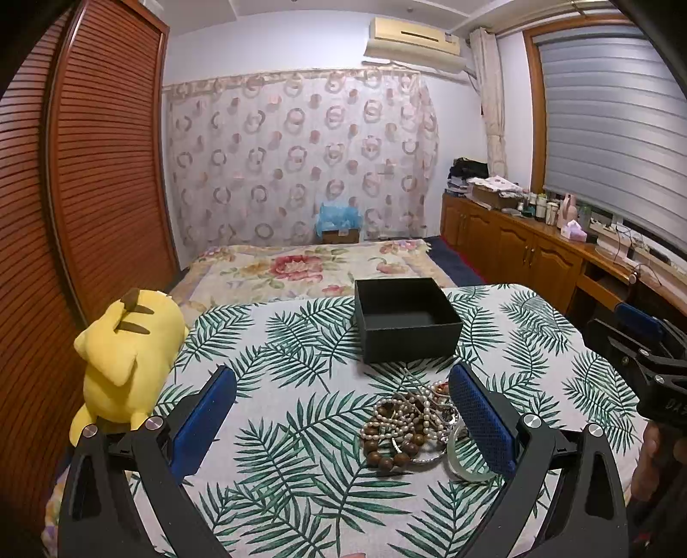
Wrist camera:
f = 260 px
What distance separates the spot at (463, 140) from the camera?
Close to 196.4 cm.

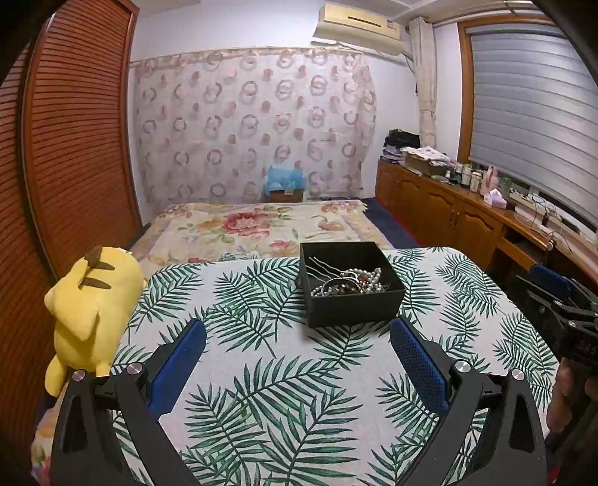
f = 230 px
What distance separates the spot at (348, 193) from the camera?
Close to 224.9 cm.

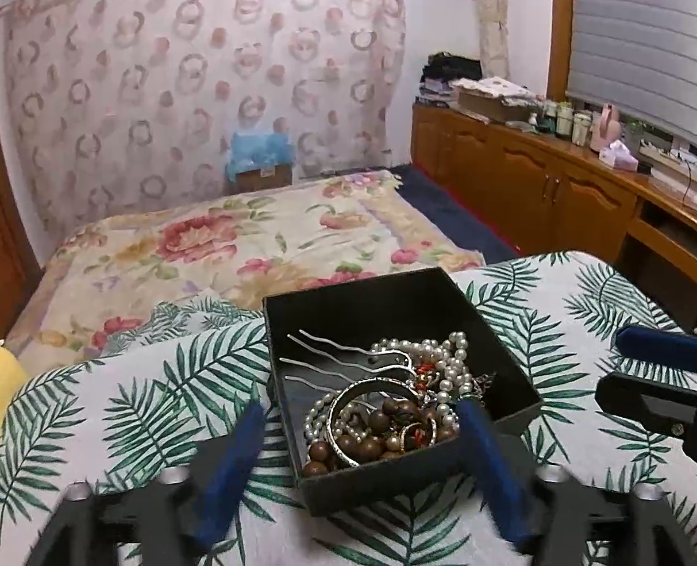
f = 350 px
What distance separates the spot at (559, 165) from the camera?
Close to 120.3 cm.

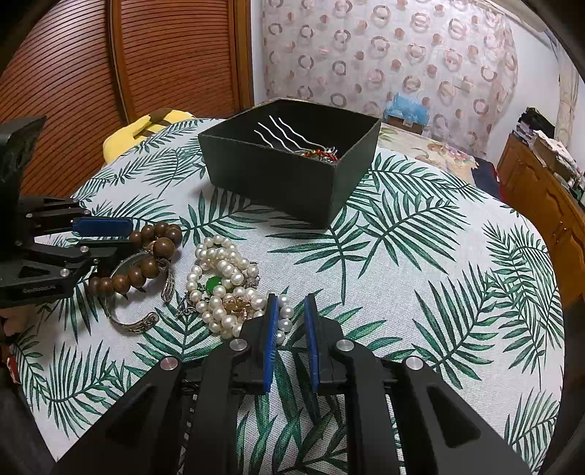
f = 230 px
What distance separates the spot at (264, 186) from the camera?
Close to 17.0 cm.

